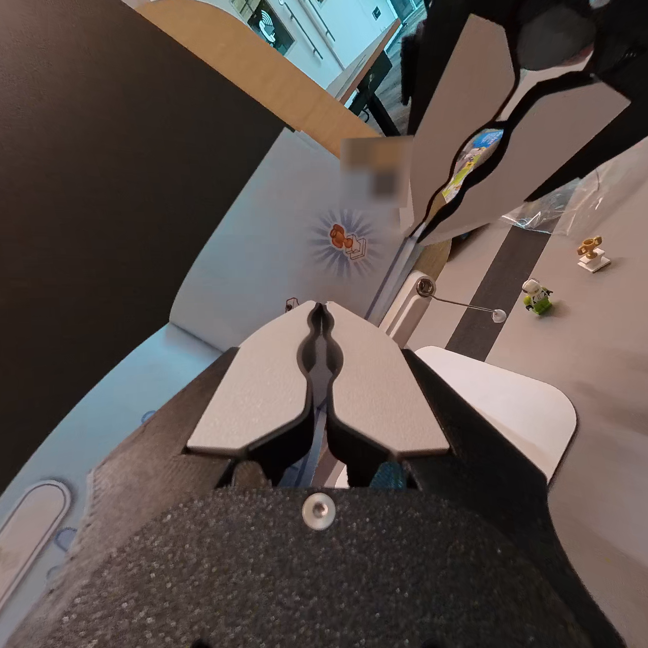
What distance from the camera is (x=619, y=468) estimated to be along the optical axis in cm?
18.7

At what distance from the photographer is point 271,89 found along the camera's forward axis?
165 mm

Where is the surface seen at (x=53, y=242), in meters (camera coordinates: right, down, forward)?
(-0.136, -0.041, 0.137)

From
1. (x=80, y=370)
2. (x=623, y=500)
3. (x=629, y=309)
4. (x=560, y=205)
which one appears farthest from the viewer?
(x=560, y=205)

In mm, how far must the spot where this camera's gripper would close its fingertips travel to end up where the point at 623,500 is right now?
237

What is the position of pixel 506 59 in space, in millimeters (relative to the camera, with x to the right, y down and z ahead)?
(65, -95, 97)

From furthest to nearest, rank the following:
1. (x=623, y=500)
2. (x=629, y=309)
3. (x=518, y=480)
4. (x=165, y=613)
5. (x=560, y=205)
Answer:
(x=560, y=205)
(x=629, y=309)
(x=623, y=500)
(x=518, y=480)
(x=165, y=613)

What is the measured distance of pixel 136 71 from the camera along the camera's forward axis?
14.9cm

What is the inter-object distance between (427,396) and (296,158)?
0.154 metres

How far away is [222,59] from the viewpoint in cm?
15.9

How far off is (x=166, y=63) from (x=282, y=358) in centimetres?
18.5

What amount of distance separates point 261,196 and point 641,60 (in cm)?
15.5

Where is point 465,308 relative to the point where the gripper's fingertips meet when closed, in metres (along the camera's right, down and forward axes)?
(0.176, -0.010, 0.191)

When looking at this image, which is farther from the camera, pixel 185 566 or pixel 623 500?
pixel 623 500

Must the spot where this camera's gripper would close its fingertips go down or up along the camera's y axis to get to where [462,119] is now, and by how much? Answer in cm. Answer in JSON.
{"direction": "up", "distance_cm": 7.6}

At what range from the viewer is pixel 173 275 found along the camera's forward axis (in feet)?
0.478

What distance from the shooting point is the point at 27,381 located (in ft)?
0.431

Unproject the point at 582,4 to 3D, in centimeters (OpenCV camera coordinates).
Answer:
(7.7, -9.6, 8.1)

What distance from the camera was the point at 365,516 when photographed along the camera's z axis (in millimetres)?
49

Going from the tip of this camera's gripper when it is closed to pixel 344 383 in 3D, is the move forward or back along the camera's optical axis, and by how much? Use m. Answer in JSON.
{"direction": "back", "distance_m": 0.062}

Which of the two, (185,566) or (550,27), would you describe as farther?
(550,27)

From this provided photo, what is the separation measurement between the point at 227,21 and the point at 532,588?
26.5cm

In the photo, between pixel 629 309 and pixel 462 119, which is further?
pixel 629 309

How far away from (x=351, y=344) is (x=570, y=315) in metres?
0.270

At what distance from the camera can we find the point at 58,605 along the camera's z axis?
1.61 inches

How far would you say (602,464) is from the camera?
193 millimetres

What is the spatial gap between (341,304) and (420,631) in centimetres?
13.6
